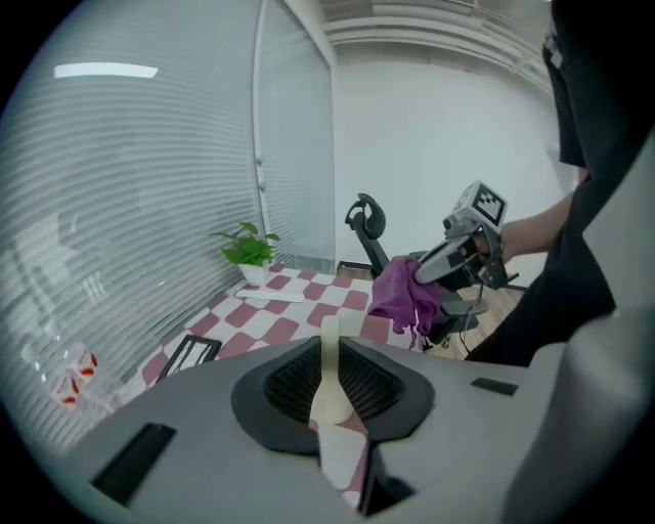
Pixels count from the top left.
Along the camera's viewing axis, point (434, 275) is 0.20 metres out.
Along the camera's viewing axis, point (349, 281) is 0.53 metres out.
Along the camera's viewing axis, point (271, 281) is 0.54 metres out.
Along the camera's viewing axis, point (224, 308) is 0.40 metres out.
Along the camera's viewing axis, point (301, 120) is 0.75 metres out.
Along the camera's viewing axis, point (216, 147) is 0.37 metres out.
